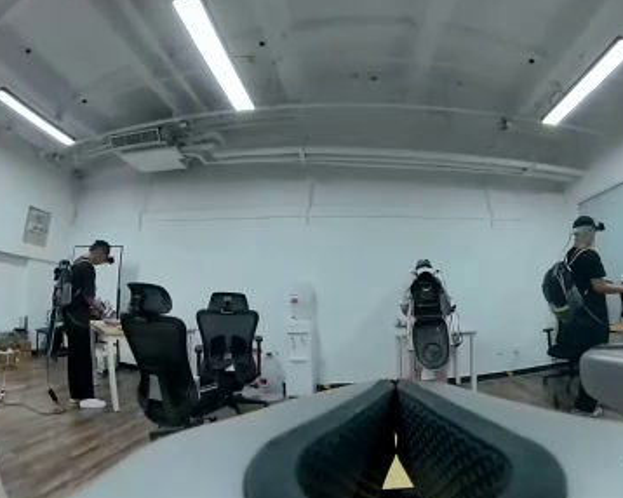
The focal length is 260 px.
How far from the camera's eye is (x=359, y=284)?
10.259 ft

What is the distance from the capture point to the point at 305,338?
289.2cm

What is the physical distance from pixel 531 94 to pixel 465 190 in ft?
5.509

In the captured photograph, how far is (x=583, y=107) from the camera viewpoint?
2101 mm

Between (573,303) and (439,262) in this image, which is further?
(439,262)

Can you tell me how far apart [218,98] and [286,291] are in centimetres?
260.3

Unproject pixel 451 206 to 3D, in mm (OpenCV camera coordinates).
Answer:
(1823, -591, 3124)

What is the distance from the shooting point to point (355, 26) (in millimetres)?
2252

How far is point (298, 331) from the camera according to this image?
292.6 centimetres

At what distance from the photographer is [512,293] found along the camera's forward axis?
8.898ft

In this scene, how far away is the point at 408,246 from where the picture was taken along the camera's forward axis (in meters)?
3.117

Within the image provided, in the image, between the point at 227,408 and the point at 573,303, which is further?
the point at 227,408

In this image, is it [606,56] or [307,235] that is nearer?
[606,56]

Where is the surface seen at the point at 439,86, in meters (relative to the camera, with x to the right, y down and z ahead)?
(1.524, -2.161, 2.823)

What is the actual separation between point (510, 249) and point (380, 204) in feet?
6.238

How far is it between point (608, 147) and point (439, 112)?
7.947 feet

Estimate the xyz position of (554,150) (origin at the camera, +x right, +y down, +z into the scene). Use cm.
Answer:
(357.9, -160.6, 277.1)

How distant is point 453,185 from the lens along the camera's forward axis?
10.436 feet

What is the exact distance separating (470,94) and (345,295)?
315.9cm

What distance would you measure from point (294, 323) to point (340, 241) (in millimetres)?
1121

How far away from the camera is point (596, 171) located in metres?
2.161
